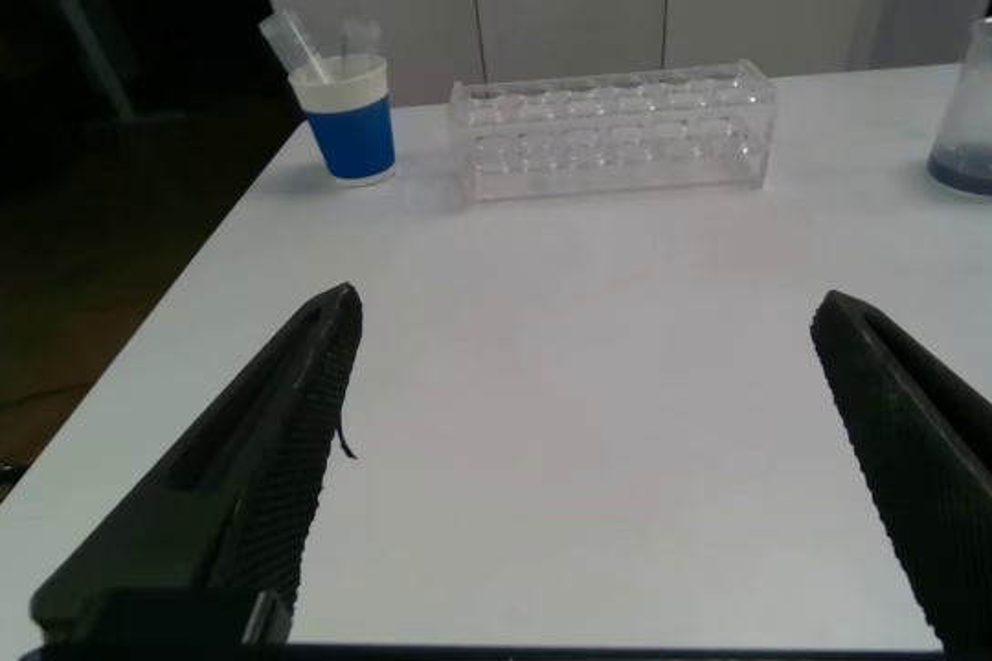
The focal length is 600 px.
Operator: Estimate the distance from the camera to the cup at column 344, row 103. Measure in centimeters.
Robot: 46.2
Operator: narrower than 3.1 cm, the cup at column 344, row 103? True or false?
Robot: False.
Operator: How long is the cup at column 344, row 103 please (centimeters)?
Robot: 10.7
